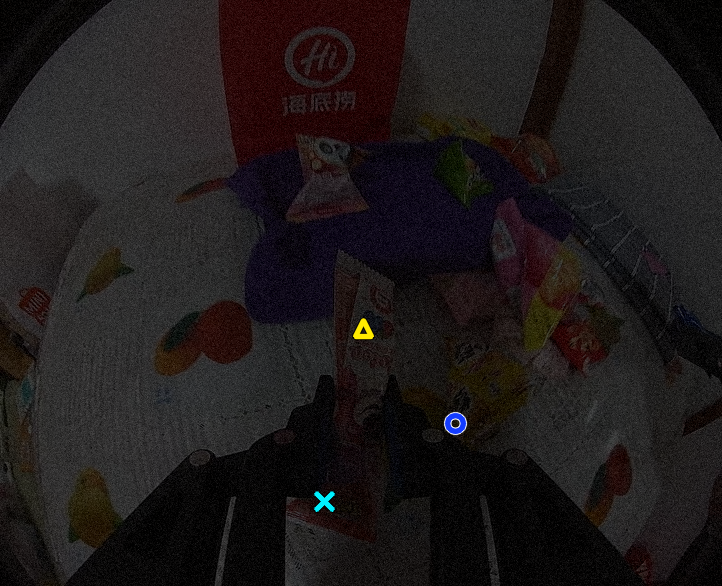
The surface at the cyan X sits 8.9 cm from the camera.
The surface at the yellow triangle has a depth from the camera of 11.2 cm.
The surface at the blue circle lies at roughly 13.1 cm from the camera.
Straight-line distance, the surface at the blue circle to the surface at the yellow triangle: 7.5 cm.
